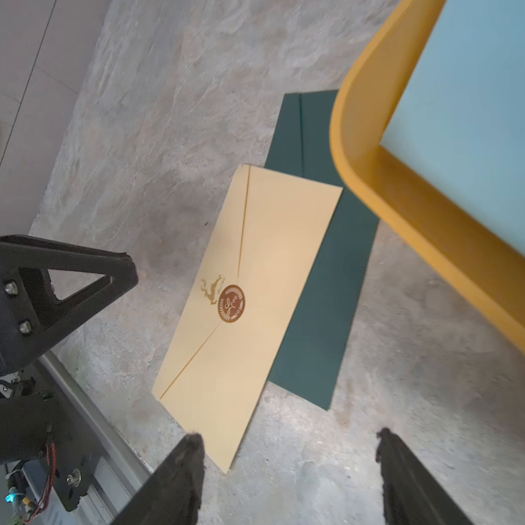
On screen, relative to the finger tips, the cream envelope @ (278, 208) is higher.
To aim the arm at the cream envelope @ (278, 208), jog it 10 mm left and 26 mm up.
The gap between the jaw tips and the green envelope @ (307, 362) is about 120 mm.
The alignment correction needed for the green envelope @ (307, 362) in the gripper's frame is 13 mm right and 59 mm down.
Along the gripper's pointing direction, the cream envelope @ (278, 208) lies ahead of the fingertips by 184 mm.
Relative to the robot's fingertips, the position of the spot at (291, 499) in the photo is lower.
